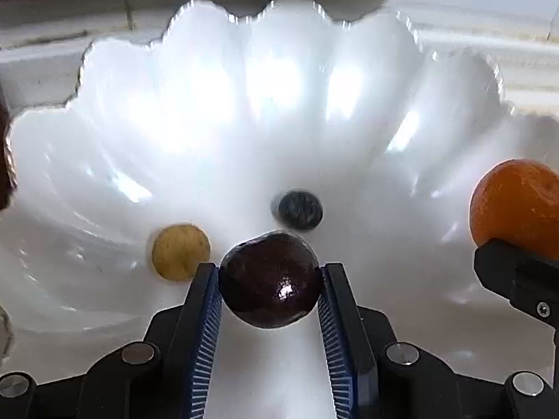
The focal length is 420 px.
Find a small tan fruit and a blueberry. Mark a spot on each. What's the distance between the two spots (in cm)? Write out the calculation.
Small tan fruit: pixel (180, 252), depth ≈ 18.5 cm
Blueberry: pixel (300, 210), depth ≈ 21.3 cm
Difference in the image plane ≈ 5.8 cm
Depth difference = 21.3 - 18.5 = 2.8 cm
Straight-line distance = sqrt(difference in the image plane^2 + depth difference^2) = sqrt(5.8^2 + 2.8^2) = 6.4 cm
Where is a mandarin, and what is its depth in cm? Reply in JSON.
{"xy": [525, 210], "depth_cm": 12.6}
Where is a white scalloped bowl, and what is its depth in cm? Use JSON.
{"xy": [206, 114], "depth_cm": 24.3}
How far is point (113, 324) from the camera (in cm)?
17.1
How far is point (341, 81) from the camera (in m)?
0.262
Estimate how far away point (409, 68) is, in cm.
24.9
